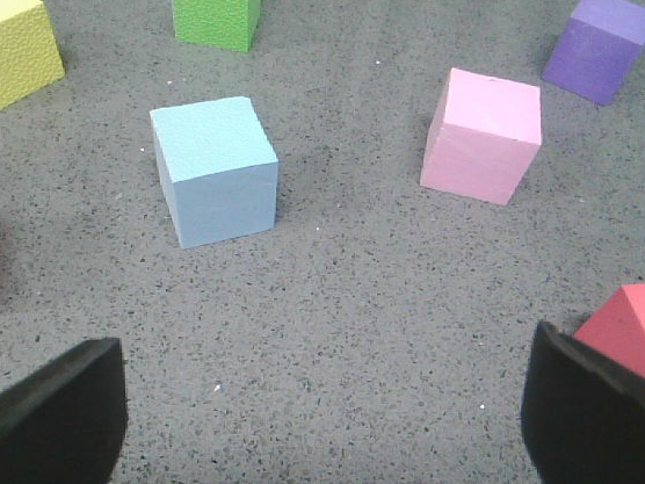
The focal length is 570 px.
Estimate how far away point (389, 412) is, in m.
0.299
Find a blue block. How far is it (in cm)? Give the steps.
Location: (216, 159)
Endpoints: (205, 102), (232, 237)
Apparent size = sqrt((232 - 205)**2 + (237 - 102)**2) = 138 px
True size ~ 8.2 cm
Distance = focal length * true size / apparent size = 570 * 8.2 / 138 = 33.9 cm
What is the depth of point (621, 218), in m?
0.406
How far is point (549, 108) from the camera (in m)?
0.474
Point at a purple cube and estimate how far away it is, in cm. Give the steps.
Location: (608, 29)
Endpoints: (565, 29), (633, 62)
Apparent size = sqrt((633 - 565)**2 + (62 - 29)**2) = 76 px
True size ~ 5.8 cm
Distance = focal length * true size / apparent size = 570 * 5.8 / 76 = 43.5 cm
